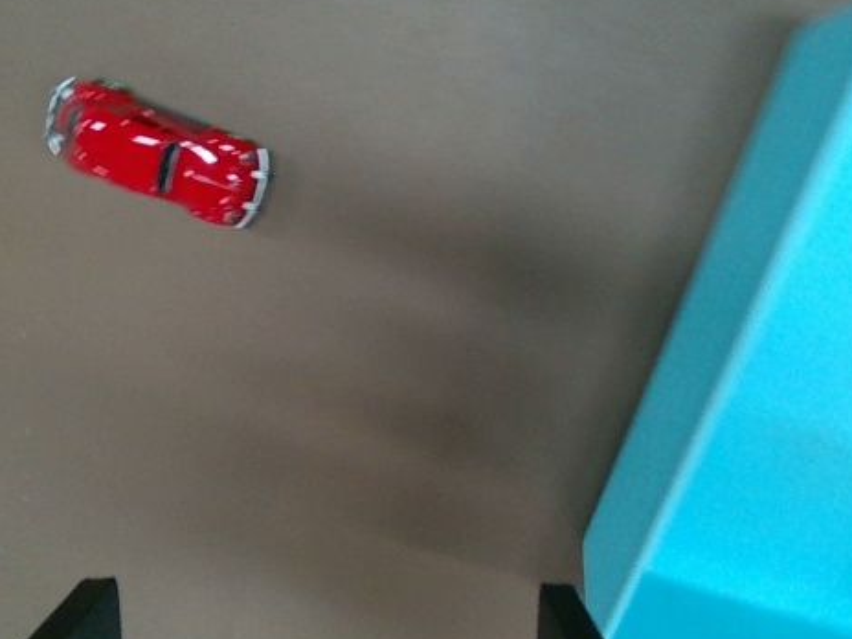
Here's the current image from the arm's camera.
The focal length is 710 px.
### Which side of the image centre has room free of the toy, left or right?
right

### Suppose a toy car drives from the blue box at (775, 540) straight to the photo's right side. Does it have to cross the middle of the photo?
no

